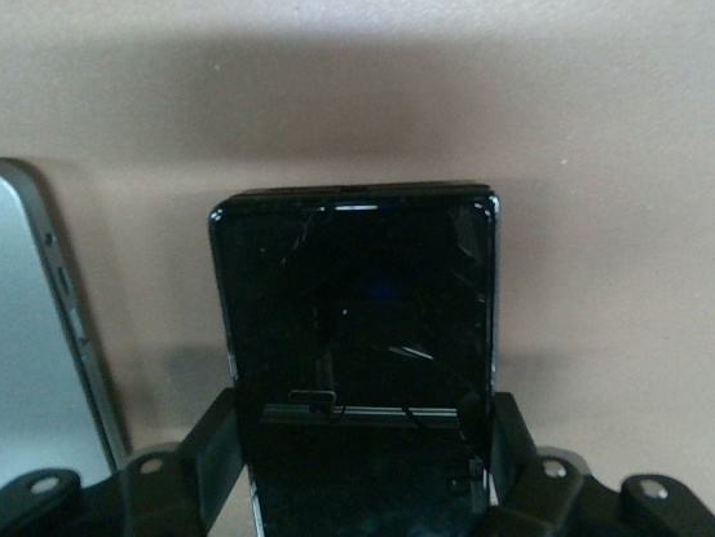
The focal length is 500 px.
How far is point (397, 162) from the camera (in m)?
0.129
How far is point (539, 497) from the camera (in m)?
0.100
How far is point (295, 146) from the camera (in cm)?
12.7
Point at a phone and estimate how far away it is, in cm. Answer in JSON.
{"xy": [357, 290], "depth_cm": 12.5}
